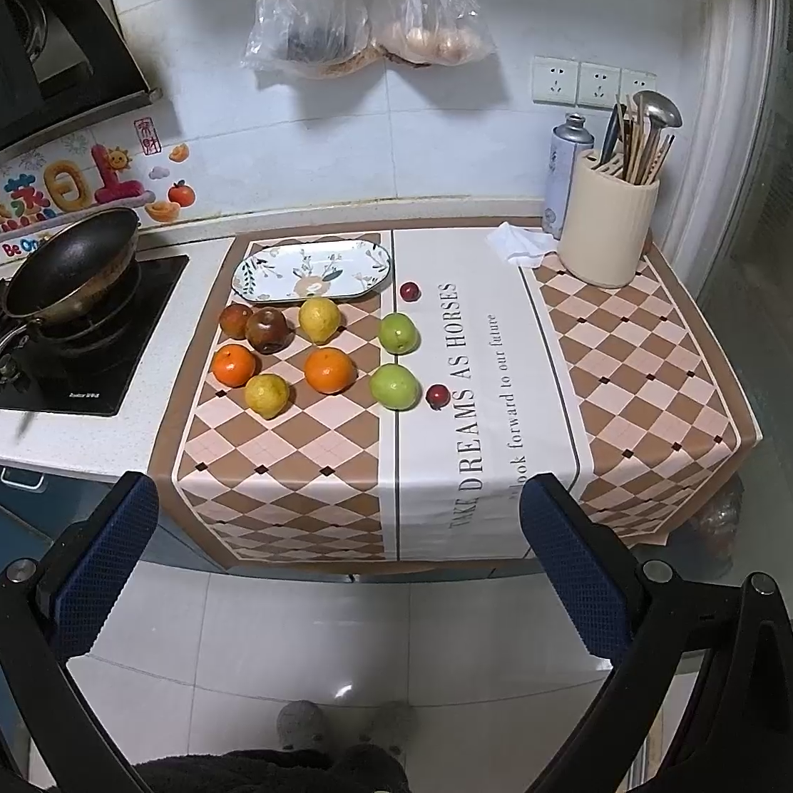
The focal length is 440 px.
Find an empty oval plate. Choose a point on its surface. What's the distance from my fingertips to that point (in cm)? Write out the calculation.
Where the fingertips would meet: pixel (341, 471), depth ≈ 12.9 cm
Empty oval plate: pixel (312, 274), depth ≈ 76.2 cm
Ahead = object depth - fingertip depth = 76.2 - 12.9 = 63.3 cm
Right of the fingertips ≈ -4.5 cm
Down from the fingertips ≈ -16.8 cm
Total distance = sqrt(ahead^2 + right^2 + down^2) = sqrt(63.3^2 + (-4.5)^2 + (-16.8)^2) = 65.6 cm
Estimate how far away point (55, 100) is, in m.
0.578
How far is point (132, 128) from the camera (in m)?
0.723
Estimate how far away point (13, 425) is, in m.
0.626
